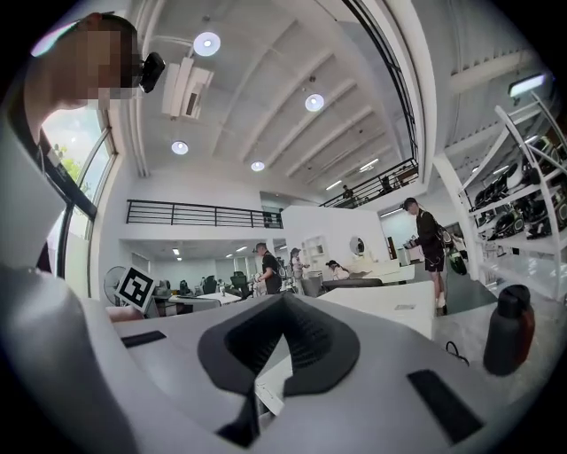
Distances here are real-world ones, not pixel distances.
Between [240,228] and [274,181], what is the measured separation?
9.545 ft

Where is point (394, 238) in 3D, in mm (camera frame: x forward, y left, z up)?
(3688, -3626, -308)

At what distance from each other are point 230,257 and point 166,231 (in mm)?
2886

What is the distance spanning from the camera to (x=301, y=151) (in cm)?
523.5

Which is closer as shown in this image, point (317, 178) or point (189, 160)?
point (189, 160)

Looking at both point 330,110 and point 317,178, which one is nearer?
point 330,110

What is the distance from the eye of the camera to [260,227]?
5323mm

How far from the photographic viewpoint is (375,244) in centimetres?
309.3

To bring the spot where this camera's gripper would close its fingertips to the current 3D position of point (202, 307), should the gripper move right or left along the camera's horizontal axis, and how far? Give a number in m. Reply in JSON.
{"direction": "left", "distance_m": 0.143}

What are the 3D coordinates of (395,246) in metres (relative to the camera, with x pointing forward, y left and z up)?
(3.644, -3.636, -0.568)

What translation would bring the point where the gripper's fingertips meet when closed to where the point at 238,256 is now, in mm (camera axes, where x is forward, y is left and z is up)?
(5755, 2075, -1182)

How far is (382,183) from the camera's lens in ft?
13.023

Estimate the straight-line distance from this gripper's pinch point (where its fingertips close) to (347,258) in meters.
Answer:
3.939

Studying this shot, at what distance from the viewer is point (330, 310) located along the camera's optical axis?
74 mm

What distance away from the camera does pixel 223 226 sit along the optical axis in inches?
176.62

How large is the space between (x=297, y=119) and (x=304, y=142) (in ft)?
3.529

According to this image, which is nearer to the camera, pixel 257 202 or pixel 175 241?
pixel 175 241

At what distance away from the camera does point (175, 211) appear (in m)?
3.558

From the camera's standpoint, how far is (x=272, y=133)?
428.4 centimetres

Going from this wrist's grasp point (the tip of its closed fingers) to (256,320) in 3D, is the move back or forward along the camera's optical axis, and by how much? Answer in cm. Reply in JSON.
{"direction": "back", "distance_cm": 3.1}

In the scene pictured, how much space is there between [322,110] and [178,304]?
5.396 meters

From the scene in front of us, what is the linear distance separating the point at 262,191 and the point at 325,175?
331.4 cm

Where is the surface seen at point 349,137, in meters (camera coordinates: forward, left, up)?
(4.424, -2.584, 3.652)

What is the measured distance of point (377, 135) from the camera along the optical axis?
4041 mm

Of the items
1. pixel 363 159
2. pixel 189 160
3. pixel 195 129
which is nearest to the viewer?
pixel 195 129

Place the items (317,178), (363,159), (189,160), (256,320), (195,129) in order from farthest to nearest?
1. (317,178)
2. (363,159)
3. (189,160)
4. (195,129)
5. (256,320)

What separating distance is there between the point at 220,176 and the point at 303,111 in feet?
12.567
